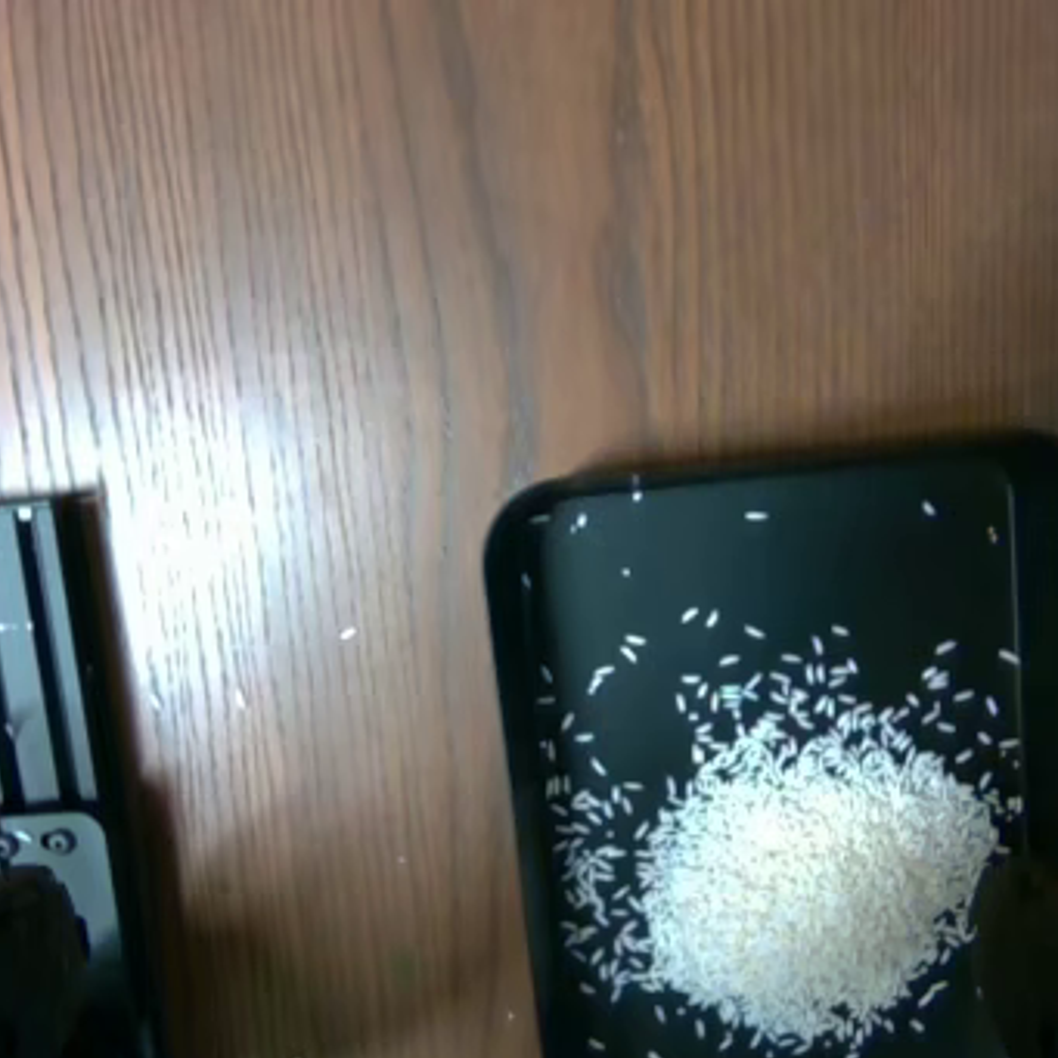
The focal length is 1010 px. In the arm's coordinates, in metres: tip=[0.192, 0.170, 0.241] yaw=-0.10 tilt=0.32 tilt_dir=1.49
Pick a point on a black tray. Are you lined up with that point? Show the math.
Black tray: pixel (572, 622)
Going straight down, the gripper lands at: (517, 558)
Error right in the picture ≈ 0.018 m
Error up in the picture ≈ -0.023 m
Picture right, in the arm's axes = (cos(yaw), sin(yaw)) = (cos(-0.10), sin(-0.10)) = (0.995, -0.100)
Picture up, in the arm's axes = (-sin(yaw), cos(yaw)) = (0.100, 0.995)
Move = error right · picture right + error up · picture up = 0.018 · (0.995, -0.100) + (-0.023) · (0.100, 0.995) = (0.016, -0.025) m
Goal = tip + move = (0.192, 0.170) + (0.016, -0.025) = (0.208, 0.145) m
Length of the move = √(0.016² + (-0.025)²) = 0.030 m
Lined up (within 0.02 m)? 0.030 ≥ 0.02, so no
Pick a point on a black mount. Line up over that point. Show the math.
Black mount: pixel (13, 715)
Going straight down, the gripper lands at: (517, 558)
Error right in the picture ≈ -0.172 m
Error up in the picture ≈ -0.055 m
Picture right, in the arm's axes = (cos(yaw), sin(yaw)) = (cos(-0.10), sin(-0.10)) = (0.995, -0.100)
Picture up, in the arm's axes = (-sin(yaw), cos(yaw)) = (0.100, 0.995)
Move = error right · picture right + error up · picture up = -0.172 · (0.995, -0.100) + (-0.055) · (0.100, 0.995) = (-0.177, -0.038) m
Goal = tip + move = (0.192, 0.170) + (-0.177, -0.038) = (0.015, 0.132) m
Length of the move = √((-0.177)² + (-0.038)²) = 0.181 m
Lined up before moving (within 0.02 m)? 0.181 ≥ 0.02, so no
